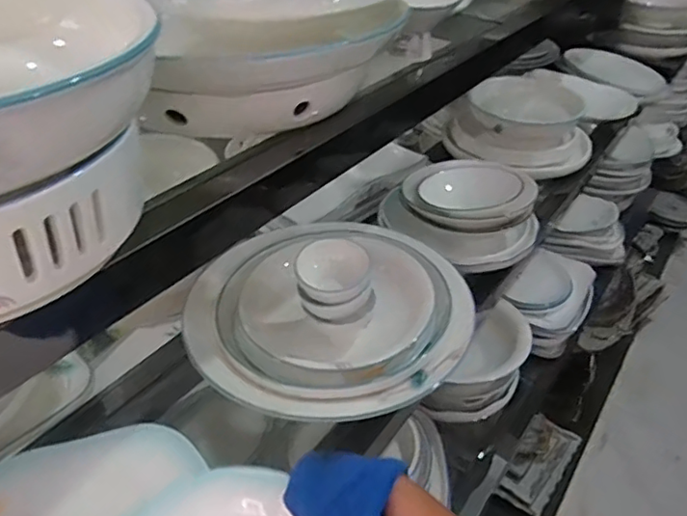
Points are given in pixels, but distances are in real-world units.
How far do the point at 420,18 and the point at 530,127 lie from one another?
55.2cm

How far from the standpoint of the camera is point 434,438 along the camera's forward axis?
3.314 feet

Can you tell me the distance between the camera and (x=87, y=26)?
0.44 metres

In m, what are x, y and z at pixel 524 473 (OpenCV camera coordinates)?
(0.490, 0.578, 1.565)

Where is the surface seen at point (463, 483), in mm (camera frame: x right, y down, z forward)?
(335, 621, 1613)

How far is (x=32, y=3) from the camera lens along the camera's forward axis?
432 mm

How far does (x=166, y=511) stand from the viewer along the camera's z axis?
436mm

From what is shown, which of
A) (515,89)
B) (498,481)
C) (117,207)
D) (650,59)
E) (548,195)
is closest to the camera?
(117,207)

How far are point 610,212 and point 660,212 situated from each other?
933 millimetres

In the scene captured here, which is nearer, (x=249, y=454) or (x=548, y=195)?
(x=249, y=454)

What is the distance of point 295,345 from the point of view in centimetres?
74.1

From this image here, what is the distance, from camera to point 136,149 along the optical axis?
0.42 m

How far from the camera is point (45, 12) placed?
436 millimetres

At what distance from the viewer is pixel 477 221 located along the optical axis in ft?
3.01

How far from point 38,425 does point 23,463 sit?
0.11m

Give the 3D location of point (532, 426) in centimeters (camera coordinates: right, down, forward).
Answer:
(53.8, 47.7, 164.3)

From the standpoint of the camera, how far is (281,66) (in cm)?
53.8

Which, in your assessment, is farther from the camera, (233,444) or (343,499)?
(233,444)

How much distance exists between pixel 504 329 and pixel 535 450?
0.62 m

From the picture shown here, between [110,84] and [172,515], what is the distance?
30.0 centimetres

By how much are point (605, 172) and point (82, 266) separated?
5.051 feet

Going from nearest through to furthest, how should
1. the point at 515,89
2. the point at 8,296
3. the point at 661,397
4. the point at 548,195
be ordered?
the point at 8,296 < the point at 548,195 < the point at 515,89 < the point at 661,397

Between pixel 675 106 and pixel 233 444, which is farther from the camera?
pixel 675 106
